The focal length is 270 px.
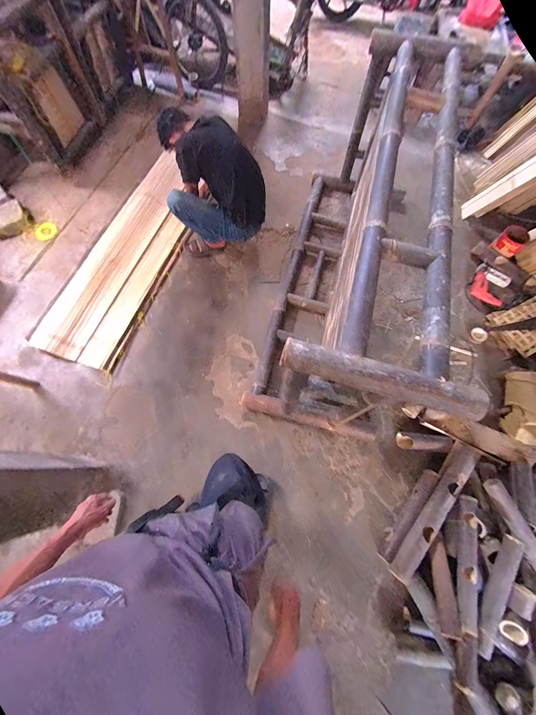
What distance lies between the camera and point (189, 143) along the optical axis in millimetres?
1331

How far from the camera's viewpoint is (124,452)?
1.276 m

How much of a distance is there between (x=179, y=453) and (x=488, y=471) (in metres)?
1.387

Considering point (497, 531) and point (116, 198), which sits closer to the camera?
point (497, 531)

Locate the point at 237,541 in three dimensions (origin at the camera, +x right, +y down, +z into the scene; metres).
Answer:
(-0.050, 0.298, 0.440)

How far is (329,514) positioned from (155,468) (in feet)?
2.737

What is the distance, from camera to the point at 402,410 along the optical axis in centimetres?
136.9

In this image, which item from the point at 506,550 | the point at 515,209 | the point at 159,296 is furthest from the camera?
the point at 515,209

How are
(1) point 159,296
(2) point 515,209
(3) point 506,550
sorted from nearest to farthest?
(3) point 506,550
(1) point 159,296
(2) point 515,209

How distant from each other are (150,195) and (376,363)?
1.860 m

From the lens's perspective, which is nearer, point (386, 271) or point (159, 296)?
point (159, 296)

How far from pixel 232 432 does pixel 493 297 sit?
66.36 inches

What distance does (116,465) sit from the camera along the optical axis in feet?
4.102

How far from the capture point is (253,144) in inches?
79.53

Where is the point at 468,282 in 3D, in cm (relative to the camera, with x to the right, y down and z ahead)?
(122.5, -46.0, 165.7)

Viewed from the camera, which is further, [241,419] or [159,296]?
[159,296]

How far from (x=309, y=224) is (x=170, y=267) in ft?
3.025

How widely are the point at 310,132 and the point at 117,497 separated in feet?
8.471

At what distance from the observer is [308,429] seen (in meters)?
1.340

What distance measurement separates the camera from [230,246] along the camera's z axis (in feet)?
5.480

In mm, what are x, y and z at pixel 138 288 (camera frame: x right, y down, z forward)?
(-757, -404, 1589)

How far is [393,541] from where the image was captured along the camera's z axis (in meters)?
1.157

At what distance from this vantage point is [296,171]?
1917 mm
